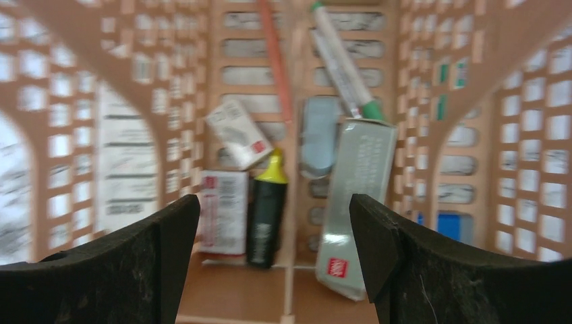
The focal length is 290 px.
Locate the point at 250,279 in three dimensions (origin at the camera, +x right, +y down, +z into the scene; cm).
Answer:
(-3.0, 9.2, 23.2)

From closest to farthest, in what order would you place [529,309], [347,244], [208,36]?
[529,309], [347,244], [208,36]

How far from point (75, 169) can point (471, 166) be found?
31.5cm

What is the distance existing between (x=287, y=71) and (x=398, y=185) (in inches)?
5.23

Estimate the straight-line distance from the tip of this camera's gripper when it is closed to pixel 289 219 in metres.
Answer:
0.110

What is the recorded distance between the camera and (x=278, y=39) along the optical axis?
252mm

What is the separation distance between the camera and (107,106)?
263mm

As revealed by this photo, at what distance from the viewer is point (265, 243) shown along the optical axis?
0.246m

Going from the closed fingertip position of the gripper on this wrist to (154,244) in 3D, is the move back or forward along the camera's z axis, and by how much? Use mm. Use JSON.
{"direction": "back", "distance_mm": 51}

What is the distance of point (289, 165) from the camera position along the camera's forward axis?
0.254m

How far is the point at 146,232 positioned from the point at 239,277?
0.518ft

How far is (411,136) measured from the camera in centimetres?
21.7

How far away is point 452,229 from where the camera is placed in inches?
8.91

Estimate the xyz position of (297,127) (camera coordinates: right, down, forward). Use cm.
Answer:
(0.8, -3.1, 25.3)

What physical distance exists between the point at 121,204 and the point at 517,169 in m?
0.338

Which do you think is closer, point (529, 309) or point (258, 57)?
point (529, 309)

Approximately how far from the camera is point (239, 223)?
25.8 cm

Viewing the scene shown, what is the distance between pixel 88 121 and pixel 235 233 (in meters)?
0.152

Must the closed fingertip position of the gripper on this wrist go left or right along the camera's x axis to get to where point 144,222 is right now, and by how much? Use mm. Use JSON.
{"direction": "left", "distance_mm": 44}

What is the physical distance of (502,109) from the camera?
24.0 cm

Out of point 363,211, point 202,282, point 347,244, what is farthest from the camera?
point 202,282

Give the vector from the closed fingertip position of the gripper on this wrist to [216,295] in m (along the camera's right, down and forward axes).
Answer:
(-0.044, 0.075, 0.056)

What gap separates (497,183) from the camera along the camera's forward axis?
24.0 cm

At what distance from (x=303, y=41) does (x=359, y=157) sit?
120 millimetres

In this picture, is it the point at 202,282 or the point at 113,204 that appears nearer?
the point at 202,282

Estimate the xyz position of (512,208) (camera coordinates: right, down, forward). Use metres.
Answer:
(0.177, 0.035, 0.227)
